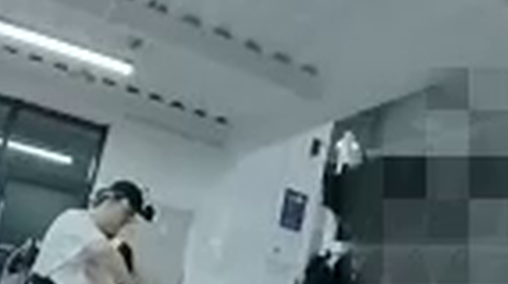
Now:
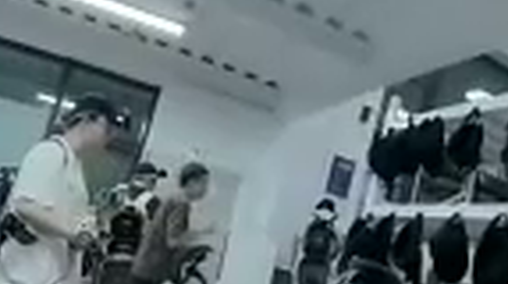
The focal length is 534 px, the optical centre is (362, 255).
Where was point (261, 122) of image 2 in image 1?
[210, 159]
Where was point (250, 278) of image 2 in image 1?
out of view
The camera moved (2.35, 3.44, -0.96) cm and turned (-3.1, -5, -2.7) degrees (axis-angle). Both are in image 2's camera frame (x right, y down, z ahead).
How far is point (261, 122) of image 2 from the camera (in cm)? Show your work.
Match in image 1: (210, 159)
Lens distortion: small
Without the rotation = (210, 159) rotated by (3.1, 5, 2.7) degrees = (263, 125)
Disparity in y = 125 − 122 = 3 px, too small to triangulate
Depth by eye ≈ 484.8 cm
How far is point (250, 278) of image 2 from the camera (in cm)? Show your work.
Match in image 1: out of view, so can't triangulate
Depth by eye ≈ 489.6 cm
